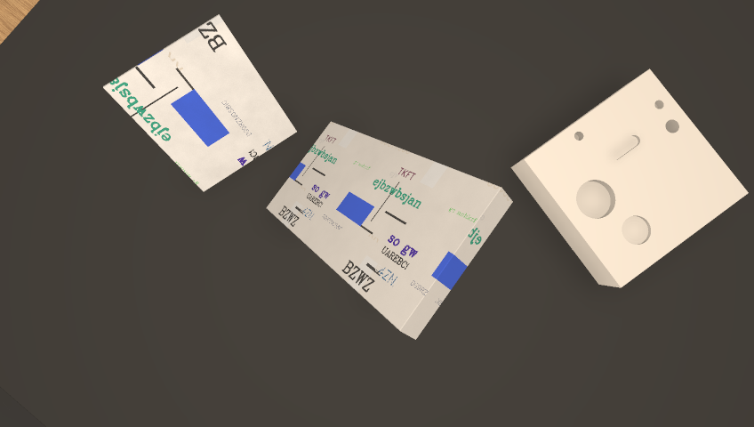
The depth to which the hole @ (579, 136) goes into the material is 11 mm.
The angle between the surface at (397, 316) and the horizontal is 46°.
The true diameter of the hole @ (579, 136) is 10 mm.
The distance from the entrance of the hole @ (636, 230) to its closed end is 5 mm.
